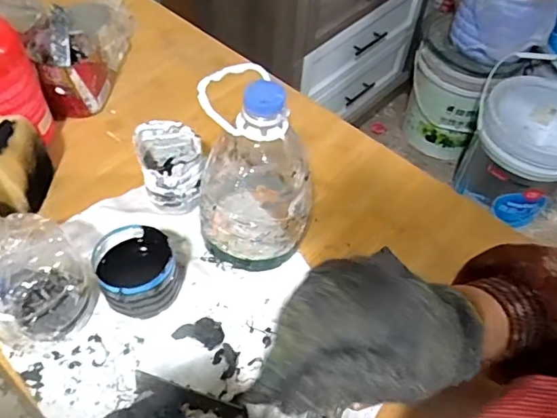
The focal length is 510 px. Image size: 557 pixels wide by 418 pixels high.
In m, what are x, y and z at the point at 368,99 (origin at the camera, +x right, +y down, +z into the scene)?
(0.308, -0.373, 1.730)

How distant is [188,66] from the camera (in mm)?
649

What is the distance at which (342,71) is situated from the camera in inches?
60.01

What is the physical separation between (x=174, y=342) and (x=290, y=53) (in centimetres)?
109.1

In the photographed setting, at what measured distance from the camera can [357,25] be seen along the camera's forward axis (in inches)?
56.24

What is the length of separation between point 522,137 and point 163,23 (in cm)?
103.7

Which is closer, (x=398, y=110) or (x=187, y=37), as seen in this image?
(x=187, y=37)

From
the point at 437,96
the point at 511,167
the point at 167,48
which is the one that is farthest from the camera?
the point at 437,96

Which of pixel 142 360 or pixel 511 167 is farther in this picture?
pixel 511 167

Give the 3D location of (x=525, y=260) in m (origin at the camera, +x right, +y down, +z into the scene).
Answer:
(0.159, 0.033, 0.326)

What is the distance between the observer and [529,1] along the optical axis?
1.330 meters

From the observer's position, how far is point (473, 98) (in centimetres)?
154.0

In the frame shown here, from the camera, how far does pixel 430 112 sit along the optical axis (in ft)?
5.339

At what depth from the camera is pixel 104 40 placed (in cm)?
60.1

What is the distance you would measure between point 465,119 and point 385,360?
150.7 cm

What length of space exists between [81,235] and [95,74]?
185 millimetres

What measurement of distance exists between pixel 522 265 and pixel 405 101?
1583 mm

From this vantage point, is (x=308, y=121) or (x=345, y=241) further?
(x=308, y=121)

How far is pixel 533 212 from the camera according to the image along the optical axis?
4.853ft

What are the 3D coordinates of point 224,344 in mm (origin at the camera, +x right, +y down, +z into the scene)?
(-46, 116, 433)

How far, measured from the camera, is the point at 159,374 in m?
0.415

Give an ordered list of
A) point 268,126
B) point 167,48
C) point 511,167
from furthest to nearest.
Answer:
1. point 511,167
2. point 167,48
3. point 268,126

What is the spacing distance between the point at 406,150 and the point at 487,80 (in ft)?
1.212
